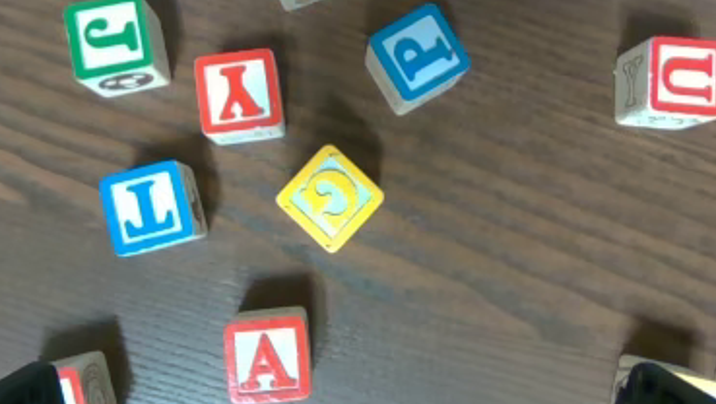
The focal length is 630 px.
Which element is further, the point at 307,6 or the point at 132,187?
the point at 307,6

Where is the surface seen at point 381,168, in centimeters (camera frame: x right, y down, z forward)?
(0.9, -1.5, 26.7)

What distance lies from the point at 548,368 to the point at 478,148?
0.315 feet

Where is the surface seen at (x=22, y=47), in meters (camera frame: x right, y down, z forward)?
(-0.143, -0.066, 0.261)

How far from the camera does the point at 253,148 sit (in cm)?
26.4

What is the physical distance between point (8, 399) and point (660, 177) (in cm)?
26.3

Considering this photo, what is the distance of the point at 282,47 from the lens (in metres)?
0.267

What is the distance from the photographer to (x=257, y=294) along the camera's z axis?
0.860 feet

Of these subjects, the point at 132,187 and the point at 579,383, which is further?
the point at 579,383

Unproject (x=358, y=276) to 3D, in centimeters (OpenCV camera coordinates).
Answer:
(0.0, 3.1, 26.5)

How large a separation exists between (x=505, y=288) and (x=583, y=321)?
3.6cm

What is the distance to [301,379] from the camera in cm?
23.2

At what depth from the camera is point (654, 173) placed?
273mm

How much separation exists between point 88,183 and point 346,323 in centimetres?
12.3

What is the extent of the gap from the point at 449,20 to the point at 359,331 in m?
0.138

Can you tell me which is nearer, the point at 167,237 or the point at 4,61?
the point at 167,237

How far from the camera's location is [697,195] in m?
0.274

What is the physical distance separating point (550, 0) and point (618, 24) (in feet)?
0.103

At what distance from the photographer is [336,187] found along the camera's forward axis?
0.235 metres

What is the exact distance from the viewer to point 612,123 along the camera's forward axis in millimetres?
273

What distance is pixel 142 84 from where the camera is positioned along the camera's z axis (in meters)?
0.253
